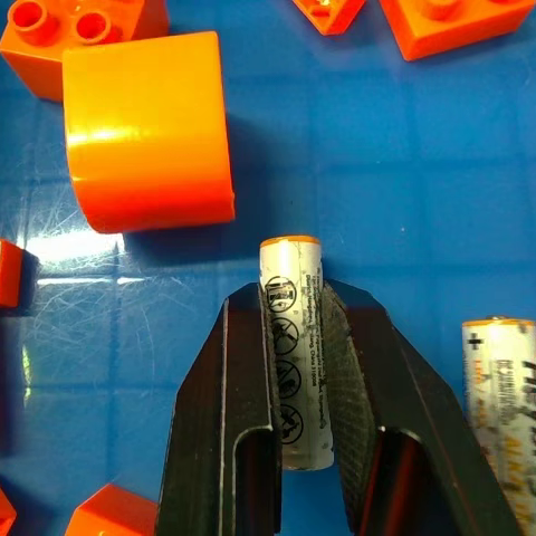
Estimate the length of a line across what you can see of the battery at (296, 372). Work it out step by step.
Physical size ≈ 4.9 cm
Edges: (288, 236), (303, 470)
Size in pixels = √((303 - 288)² + (470 - 236)²) = 234 px
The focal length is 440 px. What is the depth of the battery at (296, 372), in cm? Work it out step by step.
Distance from the camera = focal length × physical size / size in pixels = 440 × 4.9 / 234 = 9.2 cm
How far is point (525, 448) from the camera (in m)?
0.090
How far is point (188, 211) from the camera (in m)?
0.097
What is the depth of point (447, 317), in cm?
10.6
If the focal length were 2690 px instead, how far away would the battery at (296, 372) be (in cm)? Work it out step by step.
Distance from the camera = focal length × physical size / size in pixels = 2690 × 4.9 / 234 = 56.3 cm
